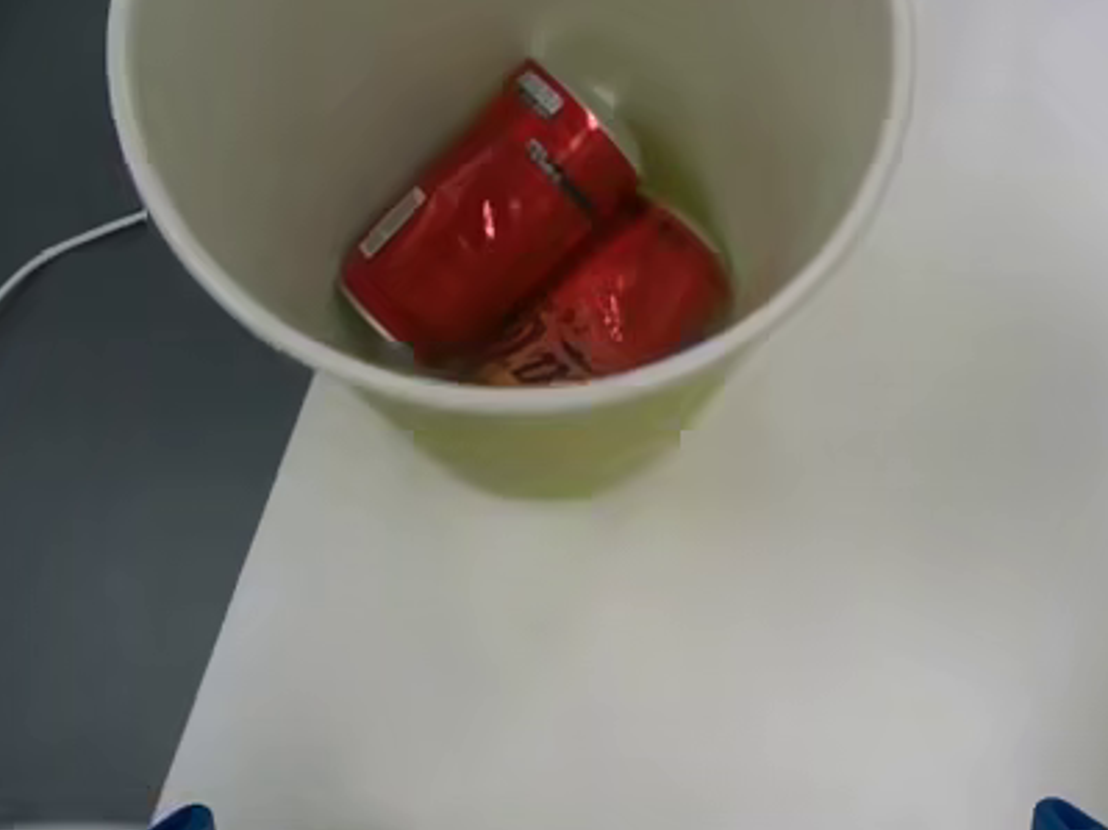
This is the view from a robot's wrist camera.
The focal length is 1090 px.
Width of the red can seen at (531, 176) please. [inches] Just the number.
2.5
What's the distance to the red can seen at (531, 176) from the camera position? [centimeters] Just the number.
41.1
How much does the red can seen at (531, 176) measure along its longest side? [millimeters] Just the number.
116
